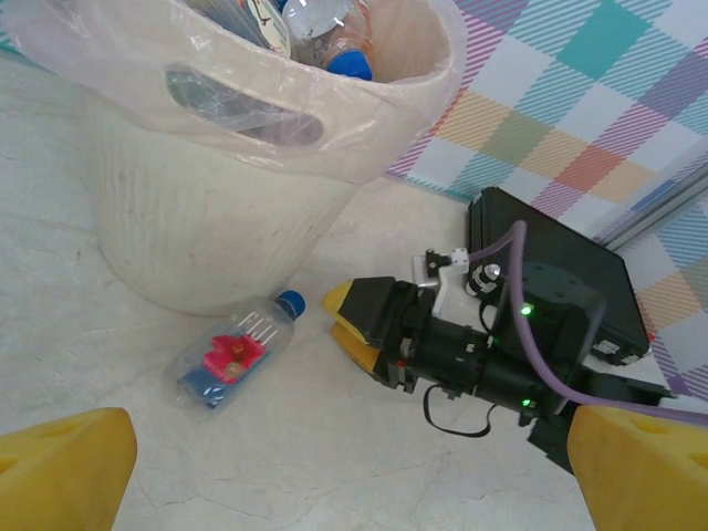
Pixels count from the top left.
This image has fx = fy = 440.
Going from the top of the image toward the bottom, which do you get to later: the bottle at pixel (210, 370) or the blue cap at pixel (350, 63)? the bottle
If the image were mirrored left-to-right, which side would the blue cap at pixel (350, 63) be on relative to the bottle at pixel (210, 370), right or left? left
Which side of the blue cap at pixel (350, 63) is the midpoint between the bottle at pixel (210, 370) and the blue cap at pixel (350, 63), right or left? left
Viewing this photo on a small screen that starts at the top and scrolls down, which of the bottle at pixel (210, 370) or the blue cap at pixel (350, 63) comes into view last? the bottle
